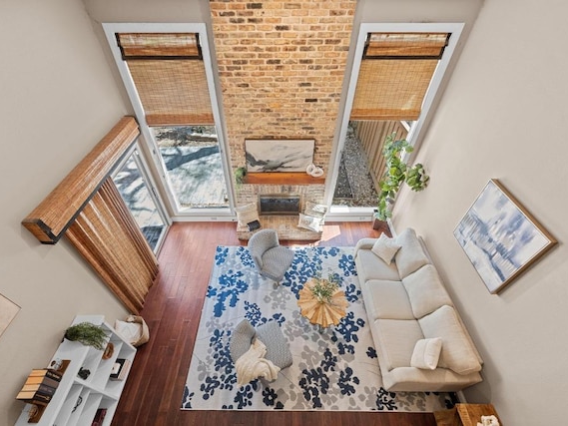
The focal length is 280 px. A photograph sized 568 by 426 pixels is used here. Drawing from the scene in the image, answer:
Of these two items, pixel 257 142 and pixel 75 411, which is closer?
pixel 75 411

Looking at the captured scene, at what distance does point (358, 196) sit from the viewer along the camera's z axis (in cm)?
605

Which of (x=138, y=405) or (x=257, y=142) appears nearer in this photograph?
(x=138, y=405)

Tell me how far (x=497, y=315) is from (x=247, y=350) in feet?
9.03

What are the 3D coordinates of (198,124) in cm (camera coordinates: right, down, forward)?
(-131, -135, 423)

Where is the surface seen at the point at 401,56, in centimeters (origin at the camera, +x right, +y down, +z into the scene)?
(153, -204, 369)

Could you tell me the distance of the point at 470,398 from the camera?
3.34 meters

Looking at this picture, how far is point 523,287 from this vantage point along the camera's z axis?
264 centimetres

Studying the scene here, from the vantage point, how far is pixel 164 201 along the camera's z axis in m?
5.24

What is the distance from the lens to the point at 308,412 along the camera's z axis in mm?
3377

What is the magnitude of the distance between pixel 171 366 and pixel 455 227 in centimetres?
411

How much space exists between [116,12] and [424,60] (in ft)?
12.7

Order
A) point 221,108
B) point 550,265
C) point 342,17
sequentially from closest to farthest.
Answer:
point 550,265 → point 342,17 → point 221,108

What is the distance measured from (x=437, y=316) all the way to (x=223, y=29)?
4302mm

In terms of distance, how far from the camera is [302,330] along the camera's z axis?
13.3 feet

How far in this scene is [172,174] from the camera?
607 cm

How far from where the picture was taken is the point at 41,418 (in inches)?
90.0

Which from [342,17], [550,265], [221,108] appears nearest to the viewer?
[550,265]

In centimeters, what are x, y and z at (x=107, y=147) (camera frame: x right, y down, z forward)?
(-214, -80, 333)

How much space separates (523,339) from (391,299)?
1.45 m

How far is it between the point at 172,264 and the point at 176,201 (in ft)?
4.12

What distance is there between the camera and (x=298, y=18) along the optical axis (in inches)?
130

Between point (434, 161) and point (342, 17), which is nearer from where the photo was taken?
point (342, 17)
